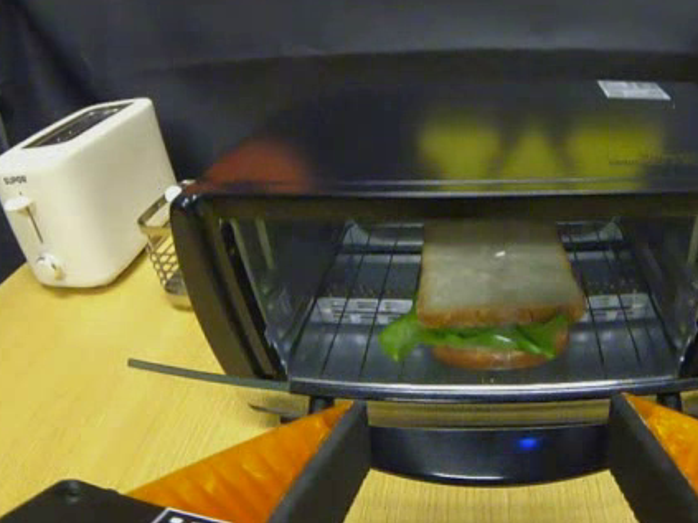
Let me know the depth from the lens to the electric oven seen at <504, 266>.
~0.303 m.
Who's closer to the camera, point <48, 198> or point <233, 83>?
Point <48, 198>.
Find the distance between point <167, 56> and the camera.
~0.625 m.
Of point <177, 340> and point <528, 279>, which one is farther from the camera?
Point <177, 340>.
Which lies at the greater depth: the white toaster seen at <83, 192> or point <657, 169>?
The white toaster seen at <83, 192>.
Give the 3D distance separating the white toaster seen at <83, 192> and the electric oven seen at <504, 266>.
~0.376 m.
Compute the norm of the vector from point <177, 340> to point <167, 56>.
~0.434 m.
